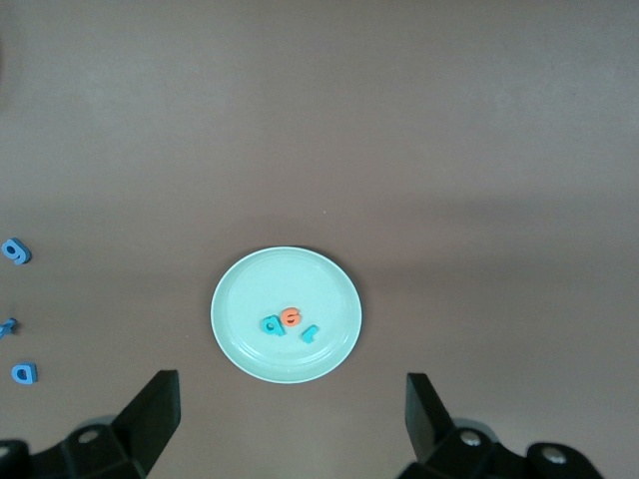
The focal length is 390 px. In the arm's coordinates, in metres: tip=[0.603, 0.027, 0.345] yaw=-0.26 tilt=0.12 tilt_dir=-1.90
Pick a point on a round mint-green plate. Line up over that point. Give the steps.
Round mint-green plate: at (272, 279)
Spot straight below the gripper: (312, 223)
Error right in the image: about -0.057 m
Error up in the image: about -0.075 m
Image right, in the arm's axes = (cos(yaw), sin(yaw)) = (cos(-0.26), sin(-0.26)) = (0.966, -0.257)
Image up, in the arm's axes = (-sin(yaw), cos(yaw)) = (0.257, 0.966)
Move = error right * image right + error up * image up = -0.057 * (0.966, -0.257) + (-0.075) * (0.257, 0.966) = (-0.074, -0.058) m
Target = tip + move = (0.603, 0.027) + (-0.074, -0.058) = (0.529, -0.031) m
Distance to move = sqrt((-0.074)^2 + (-0.058)^2) = 0.094 m
Lined up to begin with (within 0.02 m)? 0.094 >= 0.02, so no
